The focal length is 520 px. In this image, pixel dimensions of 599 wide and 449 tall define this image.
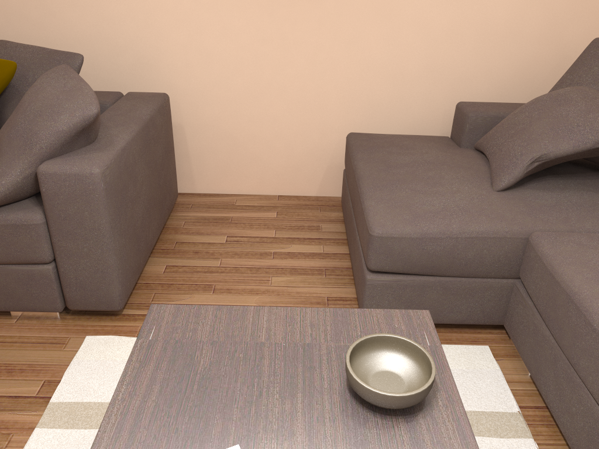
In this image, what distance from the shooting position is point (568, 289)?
1790 millimetres

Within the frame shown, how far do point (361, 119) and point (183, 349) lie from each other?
236cm

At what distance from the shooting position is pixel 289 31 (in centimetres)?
315

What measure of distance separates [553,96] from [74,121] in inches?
86.1

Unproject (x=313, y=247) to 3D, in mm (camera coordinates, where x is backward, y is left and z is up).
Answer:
(-3035, -84, -132)

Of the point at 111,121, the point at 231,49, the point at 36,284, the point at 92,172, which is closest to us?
the point at 92,172

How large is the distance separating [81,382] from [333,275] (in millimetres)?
1324

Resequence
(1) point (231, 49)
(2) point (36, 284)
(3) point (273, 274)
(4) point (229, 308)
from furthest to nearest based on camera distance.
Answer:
1. (1) point (231, 49)
2. (3) point (273, 274)
3. (2) point (36, 284)
4. (4) point (229, 308)

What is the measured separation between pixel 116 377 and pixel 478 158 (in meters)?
2.05

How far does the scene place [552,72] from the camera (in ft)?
10.7

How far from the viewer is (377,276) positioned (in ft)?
7.33

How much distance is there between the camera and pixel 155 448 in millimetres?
1133

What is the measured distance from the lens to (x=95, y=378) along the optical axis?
2055mm

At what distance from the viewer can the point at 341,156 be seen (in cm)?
353

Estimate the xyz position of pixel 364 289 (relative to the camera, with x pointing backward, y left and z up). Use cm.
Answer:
(-227, -28, -28)

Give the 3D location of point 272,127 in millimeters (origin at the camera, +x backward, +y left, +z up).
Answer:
(-3434, 176, 641)

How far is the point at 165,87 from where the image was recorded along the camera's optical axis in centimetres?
331

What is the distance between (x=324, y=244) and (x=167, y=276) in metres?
0.92

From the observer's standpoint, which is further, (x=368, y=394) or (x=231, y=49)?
(x=231, y=49)

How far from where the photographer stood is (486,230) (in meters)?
2.13

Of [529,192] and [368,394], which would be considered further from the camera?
[529,192]

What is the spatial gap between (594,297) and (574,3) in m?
2.19

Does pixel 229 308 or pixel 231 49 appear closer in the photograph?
pixel 229 308
